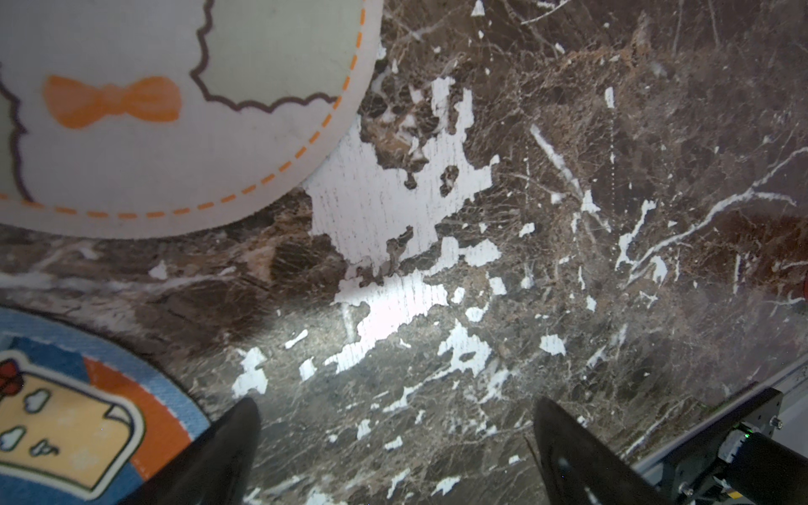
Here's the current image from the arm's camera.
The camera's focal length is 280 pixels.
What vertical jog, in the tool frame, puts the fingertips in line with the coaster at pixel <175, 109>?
Up: 85 mm.
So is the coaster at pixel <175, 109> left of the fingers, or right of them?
Left.
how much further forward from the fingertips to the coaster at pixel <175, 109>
Approx. 45 mm.
